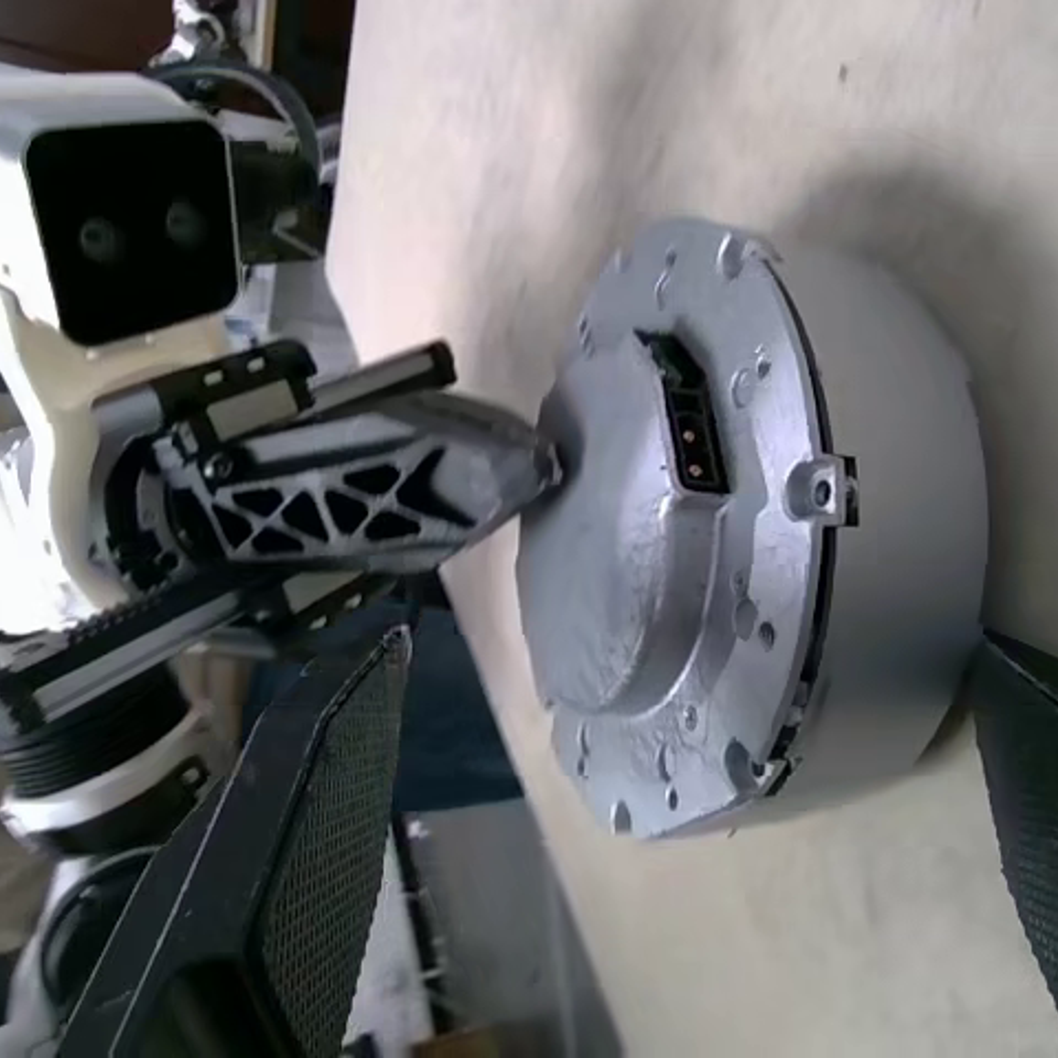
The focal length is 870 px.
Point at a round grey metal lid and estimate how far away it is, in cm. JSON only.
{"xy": [675, 563], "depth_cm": 9.8}
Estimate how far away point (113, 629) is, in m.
0.162
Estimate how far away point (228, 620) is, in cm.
16.6
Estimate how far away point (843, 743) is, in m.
0.094
